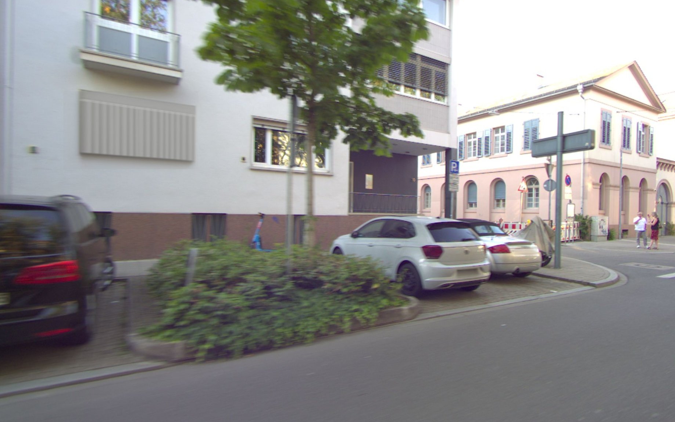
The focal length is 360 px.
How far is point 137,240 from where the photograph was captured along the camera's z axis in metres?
9.43

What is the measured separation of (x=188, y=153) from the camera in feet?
32.9

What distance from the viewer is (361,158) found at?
1588 cm

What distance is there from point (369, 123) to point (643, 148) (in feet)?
91.1

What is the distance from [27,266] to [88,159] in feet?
21.3

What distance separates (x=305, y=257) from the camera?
581 cm

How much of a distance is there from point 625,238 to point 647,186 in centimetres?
775

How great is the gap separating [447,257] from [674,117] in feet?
114

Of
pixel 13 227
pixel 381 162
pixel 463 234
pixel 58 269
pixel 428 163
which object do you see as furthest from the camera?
pixel 428 163

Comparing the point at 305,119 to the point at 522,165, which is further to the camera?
the point at 522,165

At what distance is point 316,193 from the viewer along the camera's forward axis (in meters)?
12.0

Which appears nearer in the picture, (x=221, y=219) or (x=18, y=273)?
(x=18, y=273)

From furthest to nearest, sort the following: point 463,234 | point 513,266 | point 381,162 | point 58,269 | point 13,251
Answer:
point 381,162
point 513,266
point 463,234
point 58,269
point 13,251

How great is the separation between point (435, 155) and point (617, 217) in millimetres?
13545

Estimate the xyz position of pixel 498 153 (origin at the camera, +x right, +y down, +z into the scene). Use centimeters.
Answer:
(1159, -398, 2587)

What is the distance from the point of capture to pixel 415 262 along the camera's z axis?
6272 mm

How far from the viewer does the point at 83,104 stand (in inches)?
352

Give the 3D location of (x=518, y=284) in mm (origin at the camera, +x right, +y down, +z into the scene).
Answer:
(3898, 1513, 7713)

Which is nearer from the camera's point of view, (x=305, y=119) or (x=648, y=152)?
(x=305, y=119)

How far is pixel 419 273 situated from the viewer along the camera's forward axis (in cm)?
630

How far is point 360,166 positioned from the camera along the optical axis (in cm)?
1593

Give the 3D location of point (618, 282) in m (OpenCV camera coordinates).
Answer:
(6.45, 1.57, 8.19)

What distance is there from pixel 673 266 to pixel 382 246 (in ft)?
30.7
